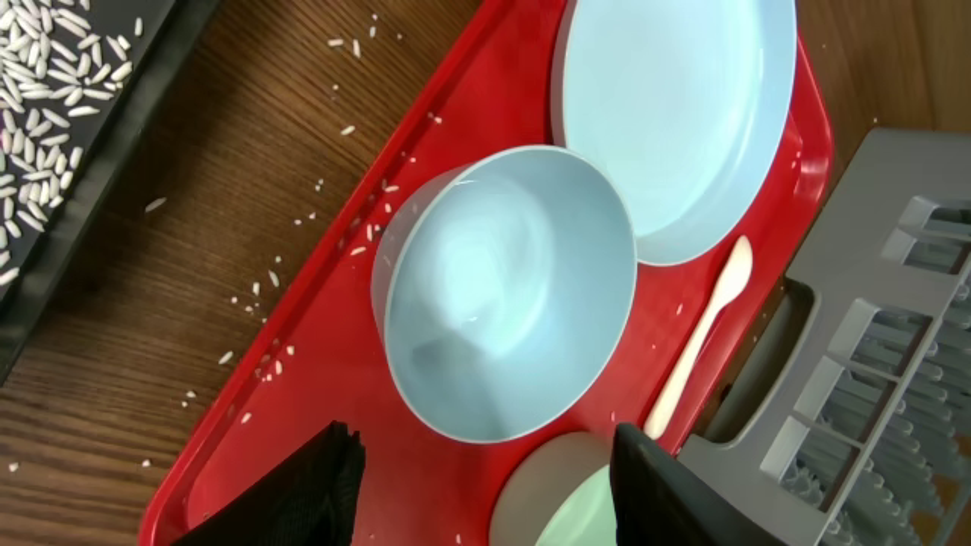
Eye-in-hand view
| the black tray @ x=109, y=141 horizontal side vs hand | left |
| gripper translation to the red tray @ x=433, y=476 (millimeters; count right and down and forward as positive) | (-27, 131, 109) |
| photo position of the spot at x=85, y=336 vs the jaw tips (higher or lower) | higher |
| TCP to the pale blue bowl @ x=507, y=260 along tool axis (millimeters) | 145 |
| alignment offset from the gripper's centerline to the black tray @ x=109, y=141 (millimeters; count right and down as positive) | (-109, -44) |
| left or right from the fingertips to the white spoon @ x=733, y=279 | right |
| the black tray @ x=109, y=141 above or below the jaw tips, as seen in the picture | above |
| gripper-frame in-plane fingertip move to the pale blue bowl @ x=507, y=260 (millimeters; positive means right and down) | (10, 26) |
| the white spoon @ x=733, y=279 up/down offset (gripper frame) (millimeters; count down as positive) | 83 |
